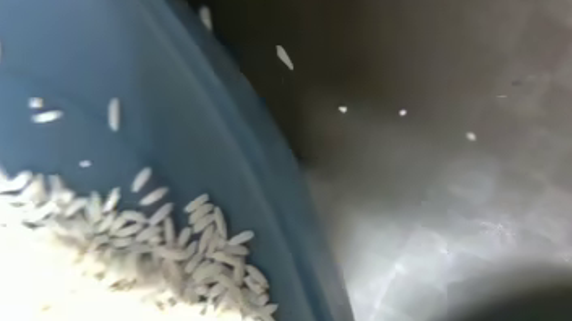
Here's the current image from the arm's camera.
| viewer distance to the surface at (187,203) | 135 millimetres |
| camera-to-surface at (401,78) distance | 133 millimetres |
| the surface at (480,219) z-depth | 136 millimetres |
